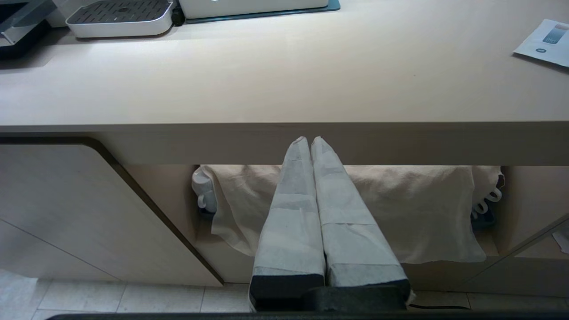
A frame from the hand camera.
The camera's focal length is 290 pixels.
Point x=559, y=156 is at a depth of 39.1 cm.
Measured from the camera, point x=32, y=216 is 66.1 cm away.
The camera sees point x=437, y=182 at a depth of 65.3 cm.
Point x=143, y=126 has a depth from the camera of 38.9 cm.
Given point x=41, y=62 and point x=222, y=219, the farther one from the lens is point x=222, y=219.
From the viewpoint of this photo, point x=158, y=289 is 112.7 cm away.
